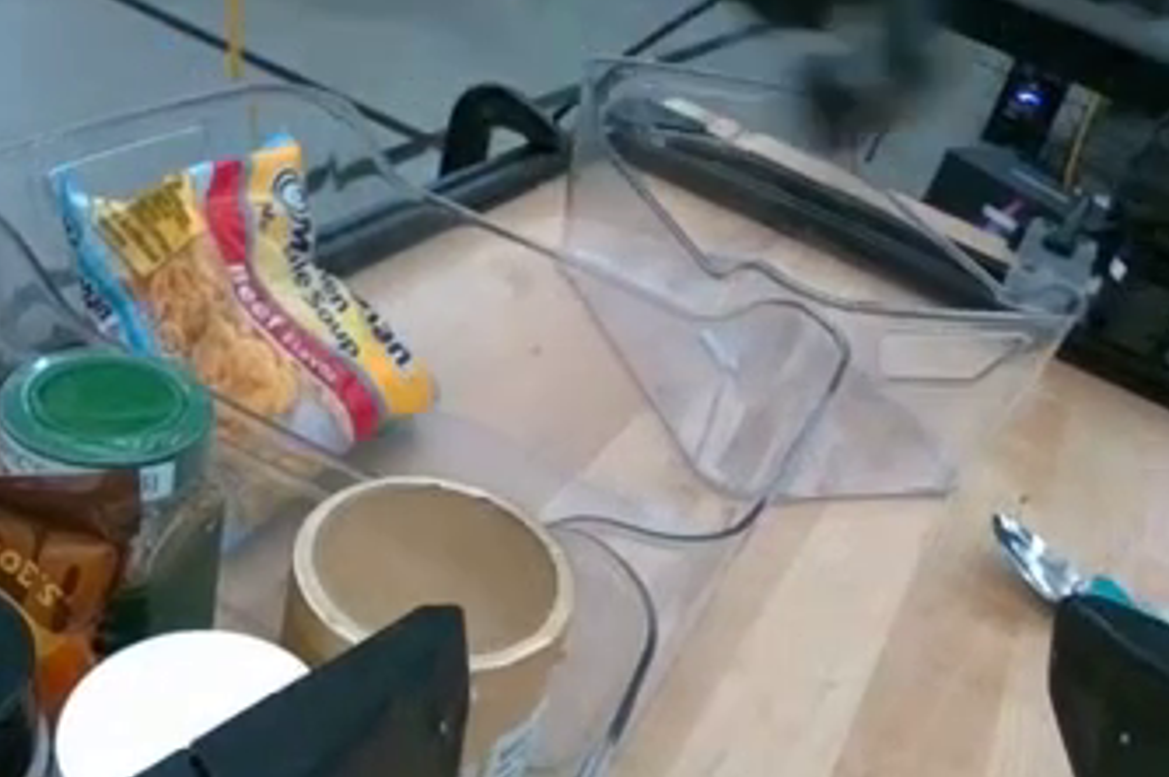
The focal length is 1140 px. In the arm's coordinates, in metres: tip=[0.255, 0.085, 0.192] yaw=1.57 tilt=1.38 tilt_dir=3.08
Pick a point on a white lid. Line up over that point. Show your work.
White lid: pixel (173, 684)
Spot straight below the gripper: below the picture
Gap right in the picture ≈ -0.070 m
Gap up in the picture ≈ 0.060 m
Picture right, in the arm's axes = (cos(yaw), sin(yaw)) = (cos(1.57), sin(1.57)) = (0.001, 1.000)
Picture up, in the arm's axes = (-sin(yaw), cos(yaw)) = (-1.000, 0.001)
Move = gap right * picture right + gap up * picture up = -0.070 * (0.001, 1.000) + 0.060 * (-1.000, 0.001) = (-0.060, -0.070) m
Target = tip + move = (0.255, 0.085) + (-0.060, -0.070) = (0.195, 0.015) m
Distance to move = sqrt((-0.060)^2 + (-0.070)^2) = 0.092 m
Lined up already (within 0.02 m)? 0.092 >= 0.02, so no
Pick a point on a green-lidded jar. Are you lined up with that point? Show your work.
Green-lidded jar: pixel (103, 411)
Spot straight below the gripper: below the picture
Gap right in the picture ≈ -0.109 m
Gap up in the picture ≈ 0.128 m
Picture right, in the arm's axes = (cos(yaw), sin(yaw)) = (cos(1.57), sin(1.57)) = (0.001, 1.000)
Picture up, in the arm's axes = (-sin(yaw), cos(yaw)) = (-1.000, 0.001)
Move = gap right * picture right + gap up * picture up = -0.109 * (0.001, 1.000) + 0.128 * (-1.000, 0.001) = (-0.128, -0.109) m
Target = tip + move = (0.255, 0.085) + (-0.128, -0.109) = (0.127, -0.024) m
Distance to move = sqrt((-0.128)^2 + (-0.109)^2) = 0.168 m
Lined up (within 0.02 m)? 0.168 >= 0.02, so no
